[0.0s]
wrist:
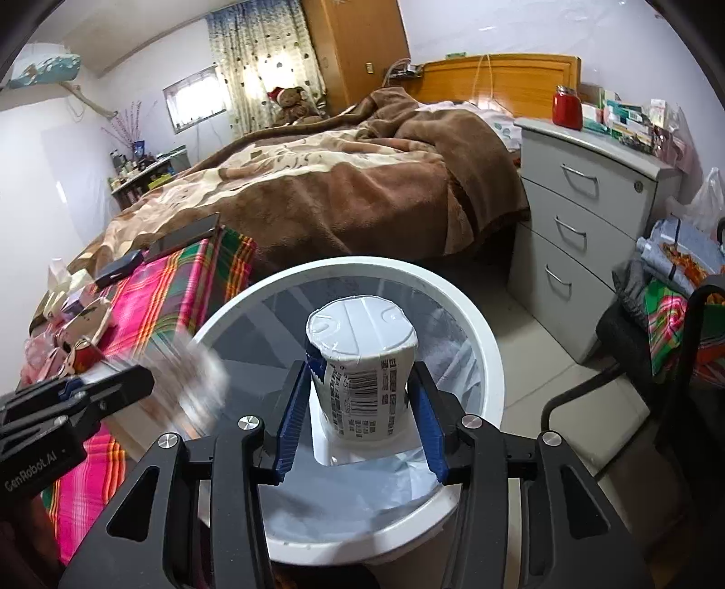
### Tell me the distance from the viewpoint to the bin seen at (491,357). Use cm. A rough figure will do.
Close to 15 centimetres.

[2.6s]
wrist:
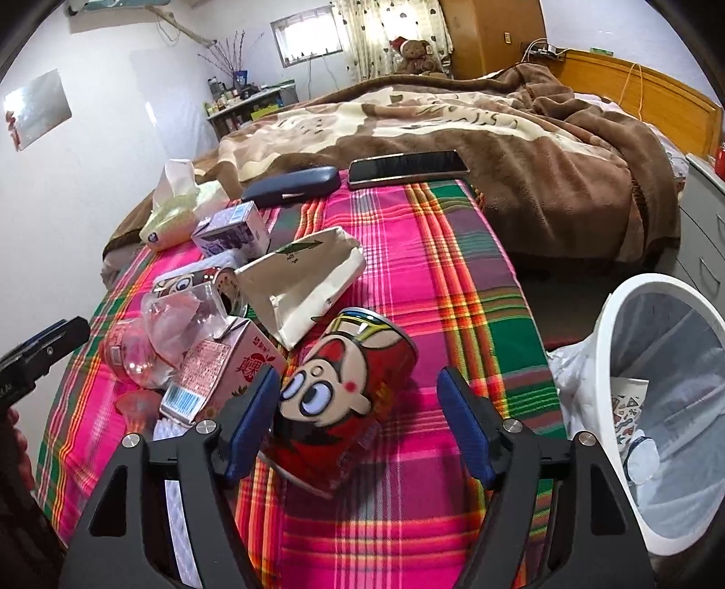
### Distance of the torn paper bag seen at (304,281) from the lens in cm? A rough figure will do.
Roughly 20 centimetres.

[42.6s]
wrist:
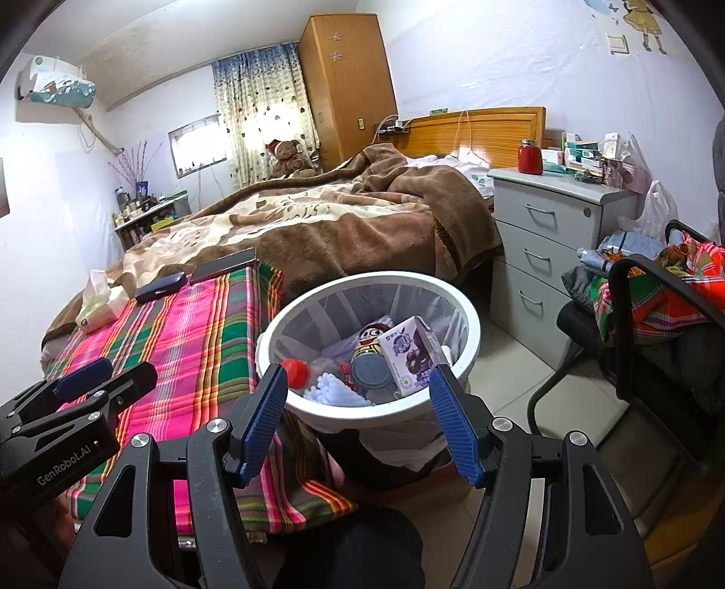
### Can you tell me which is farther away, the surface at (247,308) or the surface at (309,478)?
The surface at (247,308) is further.

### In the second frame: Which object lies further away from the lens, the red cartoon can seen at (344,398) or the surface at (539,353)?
The surface at (539,353), I'd say.

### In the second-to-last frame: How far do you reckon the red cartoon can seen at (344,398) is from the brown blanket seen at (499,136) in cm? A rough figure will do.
Approximately 62 centimetres.

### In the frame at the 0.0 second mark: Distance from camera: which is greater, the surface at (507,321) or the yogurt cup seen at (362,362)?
That would be the surface at (507,321).

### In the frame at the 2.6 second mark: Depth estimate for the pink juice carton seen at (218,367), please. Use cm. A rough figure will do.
13 centimetres.

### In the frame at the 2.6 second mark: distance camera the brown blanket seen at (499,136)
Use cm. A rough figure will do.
Estimated at 47 centimetres.

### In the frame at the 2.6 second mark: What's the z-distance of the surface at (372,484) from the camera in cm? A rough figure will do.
It's 12 centimetres away.

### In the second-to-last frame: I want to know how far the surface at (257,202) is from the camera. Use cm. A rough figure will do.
Its depth is about 36 centimetres.

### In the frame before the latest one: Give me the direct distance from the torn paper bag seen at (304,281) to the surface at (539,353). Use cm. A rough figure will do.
It comes to 17 centimetres.

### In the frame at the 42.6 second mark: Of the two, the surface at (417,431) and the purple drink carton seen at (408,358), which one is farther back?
The purple drink carton seen at (408,358), it's more distant.

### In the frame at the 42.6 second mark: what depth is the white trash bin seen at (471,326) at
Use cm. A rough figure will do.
About 26 centimetres.

